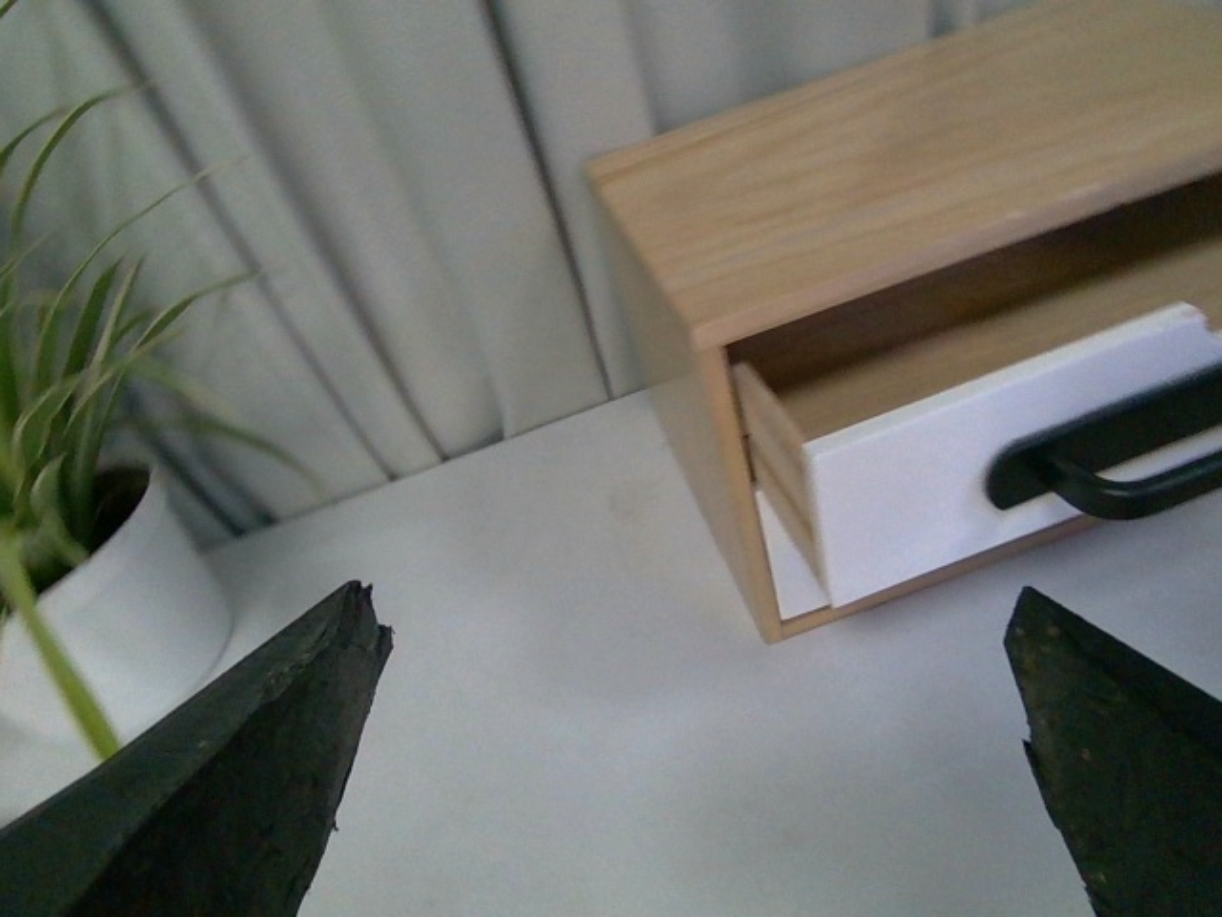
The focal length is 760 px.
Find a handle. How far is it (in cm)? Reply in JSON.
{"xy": [1058, 459], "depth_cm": 25.8}
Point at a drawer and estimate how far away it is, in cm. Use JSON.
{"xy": [881, 501], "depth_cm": 25.8}
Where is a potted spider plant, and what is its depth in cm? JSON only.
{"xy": [83, 339], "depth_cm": 45.7}
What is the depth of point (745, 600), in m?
0.433
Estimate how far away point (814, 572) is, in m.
0.291
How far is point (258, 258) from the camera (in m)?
0.500
